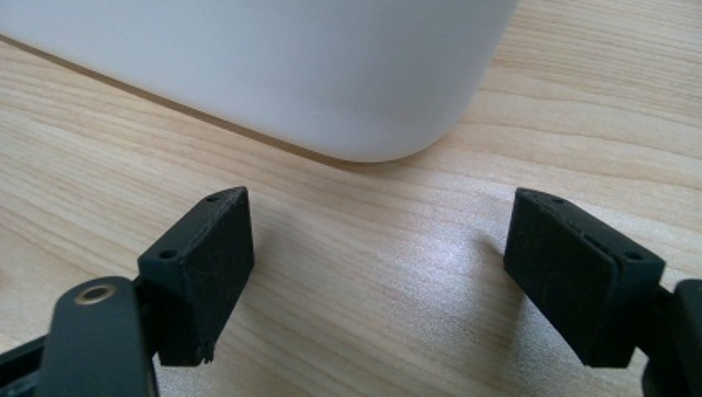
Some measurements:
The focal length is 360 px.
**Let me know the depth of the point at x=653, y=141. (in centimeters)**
12.6

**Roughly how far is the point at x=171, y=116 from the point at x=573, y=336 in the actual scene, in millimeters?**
134

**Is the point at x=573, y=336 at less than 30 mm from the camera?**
No.

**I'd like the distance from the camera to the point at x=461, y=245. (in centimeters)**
10.7

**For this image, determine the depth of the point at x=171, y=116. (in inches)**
5.0

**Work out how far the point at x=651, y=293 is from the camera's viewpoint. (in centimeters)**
6.1

